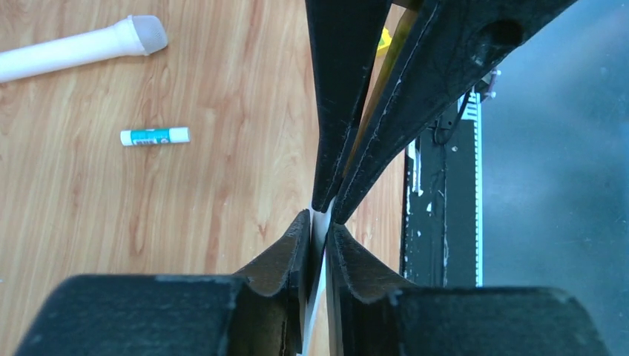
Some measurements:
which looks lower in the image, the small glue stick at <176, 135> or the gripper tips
In the image, the gripper tips appear lower than the small glue stick at <176, 135>.
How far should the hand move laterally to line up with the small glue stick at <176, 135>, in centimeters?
The side offset from the fingertips to the small glue stick at <176, 135> works out to 19 centimeters left.
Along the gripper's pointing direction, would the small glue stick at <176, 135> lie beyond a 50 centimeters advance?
No
